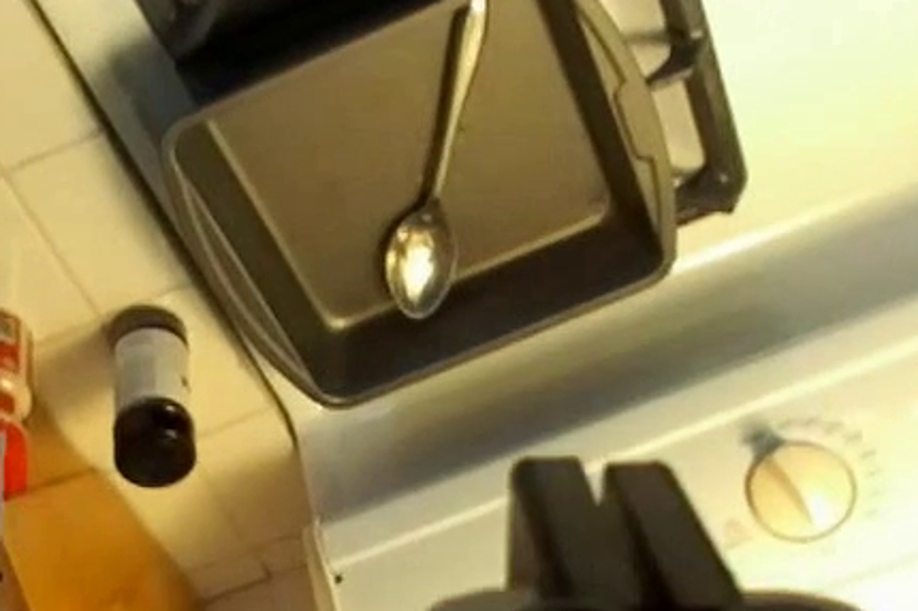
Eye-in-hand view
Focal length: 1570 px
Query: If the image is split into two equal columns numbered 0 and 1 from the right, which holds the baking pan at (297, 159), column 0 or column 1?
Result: Column 1
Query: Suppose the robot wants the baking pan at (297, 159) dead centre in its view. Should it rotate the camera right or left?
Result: Left
